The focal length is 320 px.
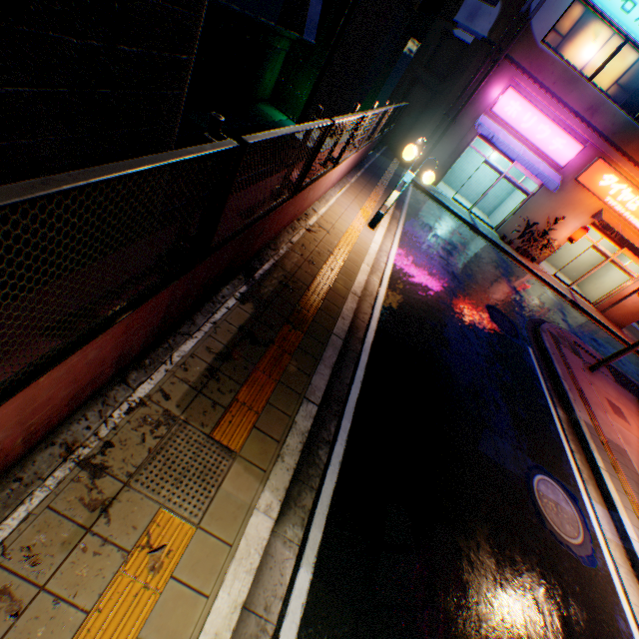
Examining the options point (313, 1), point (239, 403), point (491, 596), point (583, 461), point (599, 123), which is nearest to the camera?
point (239, 403)

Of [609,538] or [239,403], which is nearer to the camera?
[239,403]

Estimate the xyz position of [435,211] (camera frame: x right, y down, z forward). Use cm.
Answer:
(553, -515, 1519)

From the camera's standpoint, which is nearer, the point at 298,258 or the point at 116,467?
the point at 116,467

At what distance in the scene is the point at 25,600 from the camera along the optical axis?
1948 mm

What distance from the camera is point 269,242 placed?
5.66 meters

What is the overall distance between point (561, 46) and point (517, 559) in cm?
1936

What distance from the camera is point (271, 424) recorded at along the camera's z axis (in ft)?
11.6

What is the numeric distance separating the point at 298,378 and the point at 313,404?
1.26 ft

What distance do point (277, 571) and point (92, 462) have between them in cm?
184

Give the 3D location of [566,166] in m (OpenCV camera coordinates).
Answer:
(12.12, -7.52, 15.67)

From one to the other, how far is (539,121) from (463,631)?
19143 mm

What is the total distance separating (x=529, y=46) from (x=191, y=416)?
19297 mm

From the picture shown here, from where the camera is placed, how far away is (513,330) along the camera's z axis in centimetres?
1005

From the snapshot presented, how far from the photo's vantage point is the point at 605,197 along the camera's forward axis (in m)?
15.8

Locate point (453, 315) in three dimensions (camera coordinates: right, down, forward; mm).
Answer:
(3566, -119, 8484)

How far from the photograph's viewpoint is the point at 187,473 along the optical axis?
2.81 m

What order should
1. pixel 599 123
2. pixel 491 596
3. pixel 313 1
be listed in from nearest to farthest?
pixel 491 596 → pixel 599 123 → pixel 313 1

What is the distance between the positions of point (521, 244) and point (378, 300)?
51.2 feet

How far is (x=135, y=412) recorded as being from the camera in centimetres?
291

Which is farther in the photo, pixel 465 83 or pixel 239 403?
pixel 465 83

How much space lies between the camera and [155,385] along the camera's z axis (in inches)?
124

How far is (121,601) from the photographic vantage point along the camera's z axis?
2.13 meters
